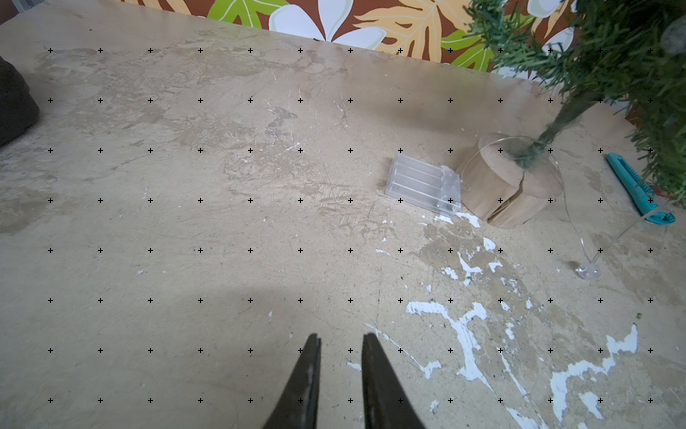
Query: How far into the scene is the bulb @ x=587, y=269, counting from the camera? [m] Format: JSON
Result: {"estimate_m": 0.256}
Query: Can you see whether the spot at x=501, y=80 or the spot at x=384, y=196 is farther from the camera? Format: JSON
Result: {"estimate": "spot at x=501, y=80"}
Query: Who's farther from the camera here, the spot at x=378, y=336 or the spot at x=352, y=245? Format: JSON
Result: {"estimate": "spot at x=352, y=245"}
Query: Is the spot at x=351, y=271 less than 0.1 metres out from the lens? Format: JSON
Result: {"estimate": false}
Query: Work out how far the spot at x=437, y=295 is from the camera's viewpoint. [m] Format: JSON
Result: {"estimate_m": 0.204}
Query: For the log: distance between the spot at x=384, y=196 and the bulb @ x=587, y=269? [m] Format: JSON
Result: {"estimate_m": 0.228}
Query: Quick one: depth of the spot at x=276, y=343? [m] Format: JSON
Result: {"estimate_m": 0.161}
